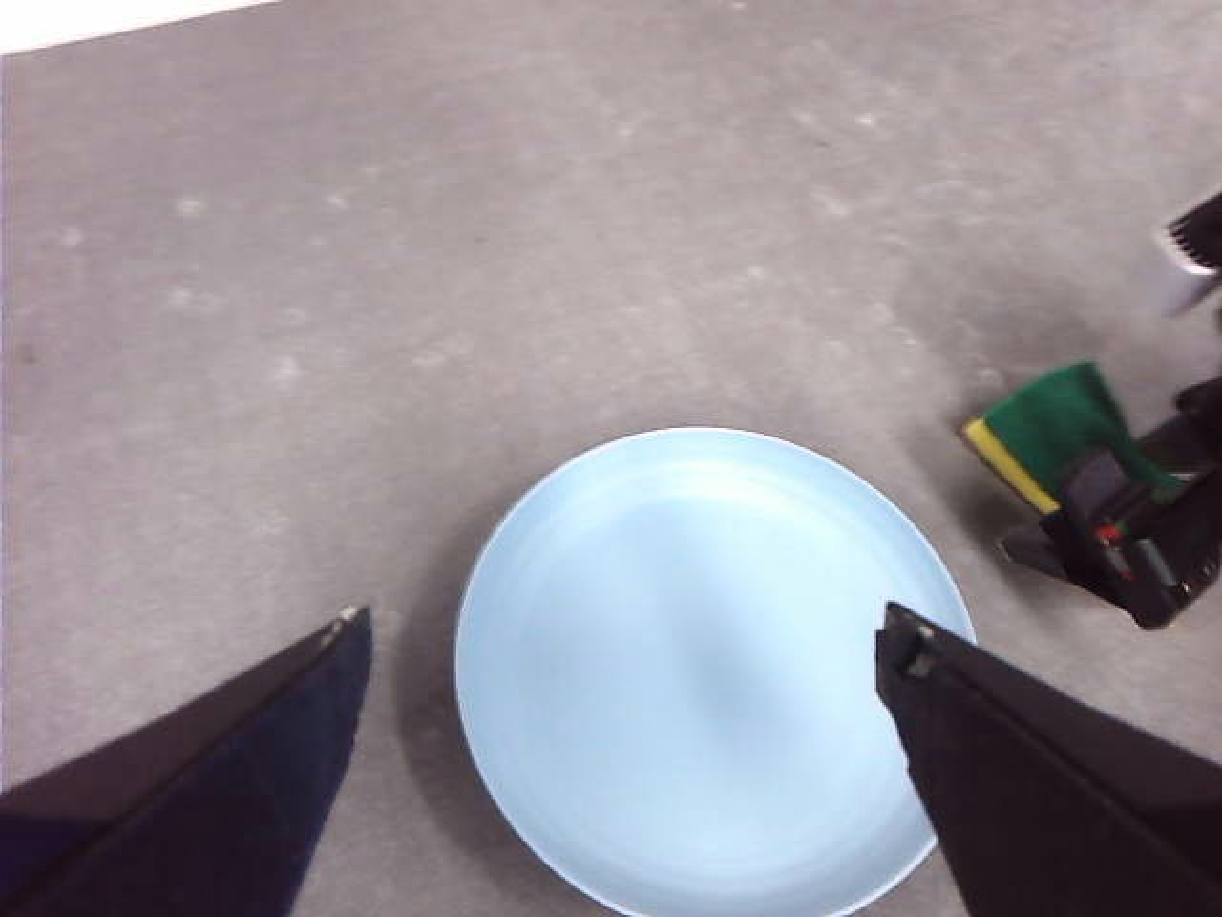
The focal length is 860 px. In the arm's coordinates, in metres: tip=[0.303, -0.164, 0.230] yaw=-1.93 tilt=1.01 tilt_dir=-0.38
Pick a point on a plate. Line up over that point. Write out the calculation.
Plate: pixel (680, 734)
Spot straight below the gripper: (616, 903)
Gap right in the image ≈ 0.024 m
Gap up in the image ≈ 0.060 m
Image right, in the arm's axes = (cos(yaw), sin(yaw)) = (cos(-1.93), sin(-1.93)) = (-0.352, -0.936)
Image up, in the arm's axes = (-sin(yaw), cos(yaw)) = (0.936, -0.352)
Move = gap right × image right + gap up × image up = 0.024 × (-0.352, -0.936) + 0.060 × (0.936, -0.352) = (0.048, -0.044) m
Target = tip + move = (0.303, -0.164) + (0.048, -0.044) = (0.351, -0.208) m
Distance to move = √(0.048² + (-0.044)²) = 0.065 m
Lined up to begin with (within 0.02 m)? 0.065 ≥ 0.02, so no
